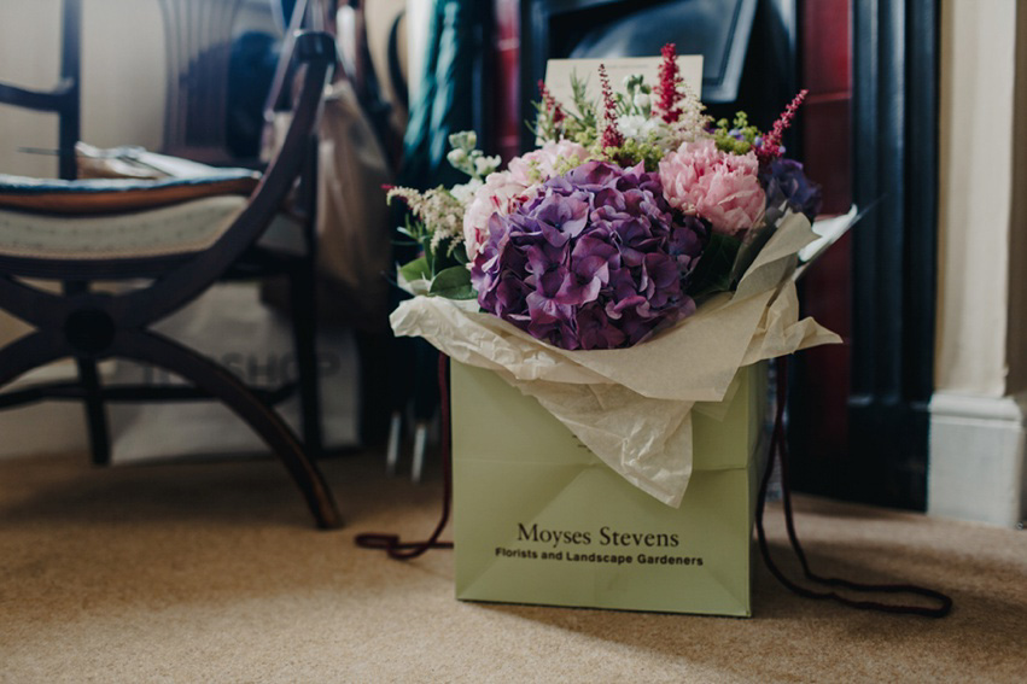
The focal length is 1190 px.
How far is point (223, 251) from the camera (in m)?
1.129
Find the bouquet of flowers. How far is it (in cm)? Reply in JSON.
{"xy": [617, 266], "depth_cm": 84.5}
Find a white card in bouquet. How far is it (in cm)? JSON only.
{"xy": [616, 74], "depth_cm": 112.3}
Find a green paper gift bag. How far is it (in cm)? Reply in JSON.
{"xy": [597, 512], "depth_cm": 91.6}
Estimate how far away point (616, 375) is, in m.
0.859
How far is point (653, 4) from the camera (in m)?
1.341
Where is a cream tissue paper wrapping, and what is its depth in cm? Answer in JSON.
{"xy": [643, 373], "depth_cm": 85.6}
